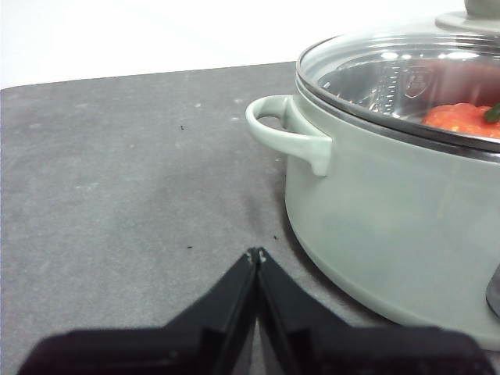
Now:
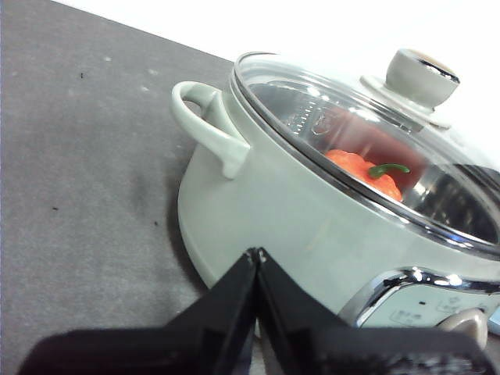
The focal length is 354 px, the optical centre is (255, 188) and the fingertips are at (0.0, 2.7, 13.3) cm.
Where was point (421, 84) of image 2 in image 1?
out of view
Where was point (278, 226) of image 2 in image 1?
[389, 209]
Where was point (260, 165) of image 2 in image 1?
[348, 154]
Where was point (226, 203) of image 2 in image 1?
[328, 201]
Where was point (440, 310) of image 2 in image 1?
out of view
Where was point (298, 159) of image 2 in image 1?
[388, 136]
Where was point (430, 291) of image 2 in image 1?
out of view
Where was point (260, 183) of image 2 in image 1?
[354, 172]
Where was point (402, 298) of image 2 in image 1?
out of view
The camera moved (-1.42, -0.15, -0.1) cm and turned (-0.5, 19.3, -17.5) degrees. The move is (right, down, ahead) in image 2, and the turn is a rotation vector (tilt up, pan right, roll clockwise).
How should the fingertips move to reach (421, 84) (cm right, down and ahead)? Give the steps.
Same point in image 1: out of view, so can't triangulate
Depth by eye ≈ 22.7 cm
Right of the camera = (x - centre x) × depth / focal length = (421 - 255) × 22.7 / 354 = 10.6 cm
Down from the camera = (y - centre y) × depth / focal length = (84 - 188) × 22.7 / 354 = -6.7 cm
From the fingertips = (right, down, depth) - fingertips = (10.6, -6.7, 22.7) - (0.0, 2.7, 13.3) = (10.6, -9.4, 9.4) cm
Between the fingers? no
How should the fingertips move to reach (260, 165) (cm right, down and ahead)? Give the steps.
Same point in image 1: (348, 154)
Lens distortion: small
With the camera's turn undone = (348, 154) rotated by (0.5, -19.3, 17.5) degrees = (235, 163)
Parallax in x = 235 - 260 = -25 px
Pixels from centre = 235 - 255 = -20 px
Depth = (focal length × move right - pixels from centre × move ahead) / parallax = (354 × (-1.42) - (-20) × (-0.1)) / (-25) = (-502.68 - 2) / (-25) = -504.68 / (-25) = 20.2 cm
Right of the camera = (x - centre x) × depth / focal length = (260 - 255) × 20.2 / 354 = 0.3 cm
Down from the camera = (y - centre y) × depth / focal length = (165 - 188) × 20.2 / 354 = -1.3 cm
From the fingertips = (right, down, depth) - fingertips = (0.3, -1.3, 20.2) - (0.0, 2.7, 13.3) = (0.3, -4.0, 6.9) cm
Between the fingers? no
